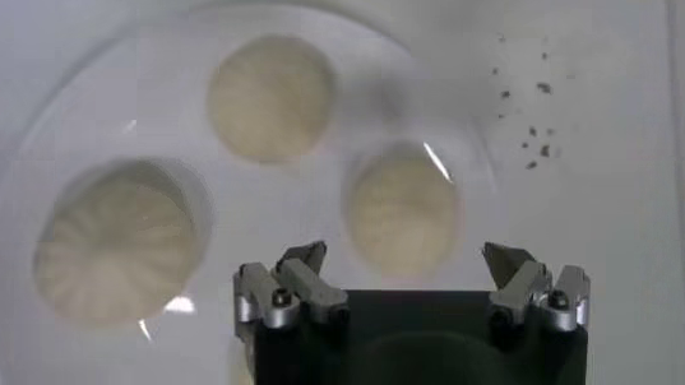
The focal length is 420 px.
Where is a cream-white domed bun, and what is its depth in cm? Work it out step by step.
Position in the image: (269, 103)
Endpoints: (257, 162), (282, 37)
Size in the image = sqrt((282 - 257)^2 + (162 - 37)^2) = 127 px
Actual size ≈ 8.8 cm
Depth = focal length * actual size / size in the image = 420 * 8.8 / 127 = 29.1 cm
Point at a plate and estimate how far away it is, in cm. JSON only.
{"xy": [124, 115], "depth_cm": 25.9}
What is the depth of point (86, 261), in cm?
21.4
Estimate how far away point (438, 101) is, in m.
0.313
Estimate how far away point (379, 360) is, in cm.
12.8
